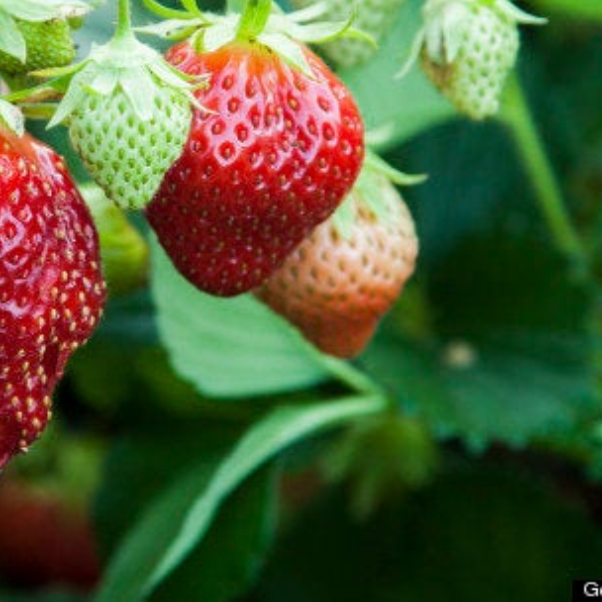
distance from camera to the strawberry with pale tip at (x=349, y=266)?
I'd estimate 357 mm.
